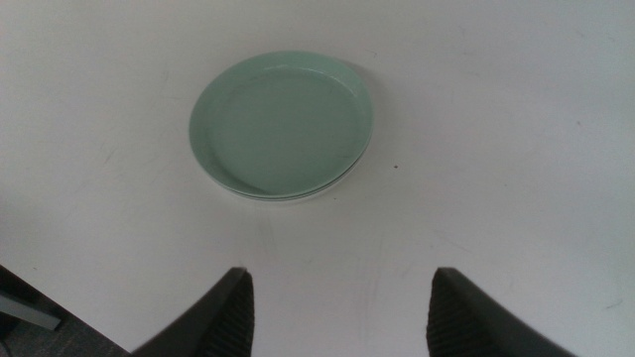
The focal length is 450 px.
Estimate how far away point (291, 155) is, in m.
0.45
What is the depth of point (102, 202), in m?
0.45
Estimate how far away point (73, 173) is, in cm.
47.3
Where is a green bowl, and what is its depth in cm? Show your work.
Position in the image: (283, 121)
Opposite edges: (190, 125), (372, 125)
Span in the image = 372 − 190 = 182 px
Actual span ≈ 18.5 cm
Depth = focal length × actual span ÷ span in the image = 450 × 18.5 ÷ 182 = 45.7 cm
